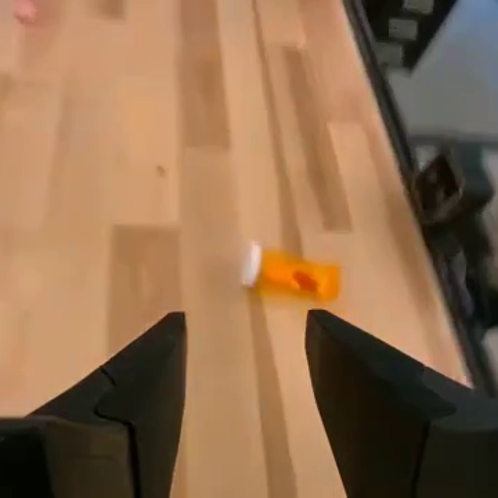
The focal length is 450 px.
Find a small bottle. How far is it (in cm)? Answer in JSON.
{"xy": [275, 270], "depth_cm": 30.3}
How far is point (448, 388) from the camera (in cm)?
6.7
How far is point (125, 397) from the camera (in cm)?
6.4
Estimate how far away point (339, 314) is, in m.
0.299
